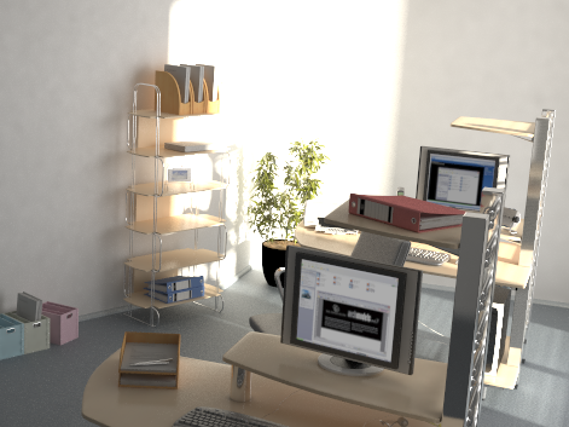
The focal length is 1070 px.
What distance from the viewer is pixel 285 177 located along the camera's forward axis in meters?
8.07

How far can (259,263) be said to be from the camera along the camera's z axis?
8629 mm

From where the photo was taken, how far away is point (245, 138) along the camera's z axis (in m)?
8.05

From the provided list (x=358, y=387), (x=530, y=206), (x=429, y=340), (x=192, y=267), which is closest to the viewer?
(x=358, y=387)

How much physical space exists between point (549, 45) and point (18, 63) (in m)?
3.71

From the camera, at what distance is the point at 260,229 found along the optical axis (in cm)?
795

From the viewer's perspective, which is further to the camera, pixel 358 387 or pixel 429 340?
pixel 429 340

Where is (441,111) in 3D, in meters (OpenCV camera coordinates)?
(1.14, -0.74, 8.01)

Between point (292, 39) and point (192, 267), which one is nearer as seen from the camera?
point (192, 267)

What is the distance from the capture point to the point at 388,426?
148 inches

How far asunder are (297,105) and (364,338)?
4.68m

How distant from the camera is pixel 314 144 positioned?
7.88 meters

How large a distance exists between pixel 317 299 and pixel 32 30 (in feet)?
10.7

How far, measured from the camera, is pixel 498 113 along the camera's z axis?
25.9 feet

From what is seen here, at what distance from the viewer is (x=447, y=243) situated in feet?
11.2

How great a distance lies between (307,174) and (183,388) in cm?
408

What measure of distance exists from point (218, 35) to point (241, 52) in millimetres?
339

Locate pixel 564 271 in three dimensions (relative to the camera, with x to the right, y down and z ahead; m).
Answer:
(2.02, 0.42, 7.97)

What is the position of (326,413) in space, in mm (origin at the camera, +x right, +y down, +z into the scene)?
(152, 724, 3899)

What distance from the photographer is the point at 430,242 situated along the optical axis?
3.42m

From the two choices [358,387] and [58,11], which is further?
[58,11]

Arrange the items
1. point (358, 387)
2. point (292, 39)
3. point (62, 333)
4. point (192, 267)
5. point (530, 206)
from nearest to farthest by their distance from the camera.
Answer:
1. point (358, 387)
2. point (530, 206)
3. point (62, 333)
4. point (192, 267)
5. point (292, 39)

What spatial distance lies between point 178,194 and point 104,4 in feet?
4.20
